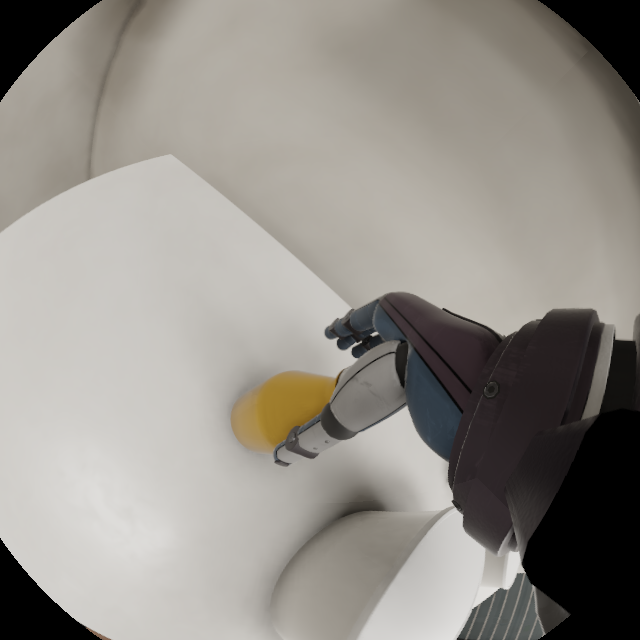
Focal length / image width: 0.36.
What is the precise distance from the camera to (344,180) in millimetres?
451

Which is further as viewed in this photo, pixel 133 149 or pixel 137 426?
pixel 133 149

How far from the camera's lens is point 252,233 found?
348mm

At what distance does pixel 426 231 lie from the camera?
460 millimetres

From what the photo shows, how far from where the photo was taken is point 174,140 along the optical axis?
47.0 centimetres

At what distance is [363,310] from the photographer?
0.437ft

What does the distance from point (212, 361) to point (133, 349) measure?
3.35 inches

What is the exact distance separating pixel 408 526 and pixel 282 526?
0.126 metres

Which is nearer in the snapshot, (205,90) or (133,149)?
(205,90)

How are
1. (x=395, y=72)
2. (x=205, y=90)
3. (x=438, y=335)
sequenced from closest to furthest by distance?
(x=438, y=335) → (x=395, y=72) → (x=205, y=90)

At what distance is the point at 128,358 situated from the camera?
0.167m

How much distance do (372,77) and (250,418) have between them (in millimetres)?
590

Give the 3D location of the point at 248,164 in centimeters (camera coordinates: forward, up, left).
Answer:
(48.4, 39.6, 18.2)

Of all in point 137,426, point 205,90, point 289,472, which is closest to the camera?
point 137,426

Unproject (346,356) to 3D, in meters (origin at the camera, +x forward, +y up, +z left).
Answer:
(0.349, -0.055, -0.040)

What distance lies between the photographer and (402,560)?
97 mm

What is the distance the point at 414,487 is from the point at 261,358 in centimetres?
33.3

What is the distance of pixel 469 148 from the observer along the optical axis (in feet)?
1.008

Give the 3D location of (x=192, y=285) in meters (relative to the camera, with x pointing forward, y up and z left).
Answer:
(0.245, 0.041, 0.150)

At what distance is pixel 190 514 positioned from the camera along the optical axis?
133mm

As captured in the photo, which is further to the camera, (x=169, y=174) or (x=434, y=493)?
(x=434, y=493)

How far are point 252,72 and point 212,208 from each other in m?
0.405

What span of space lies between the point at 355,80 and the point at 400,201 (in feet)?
0.956
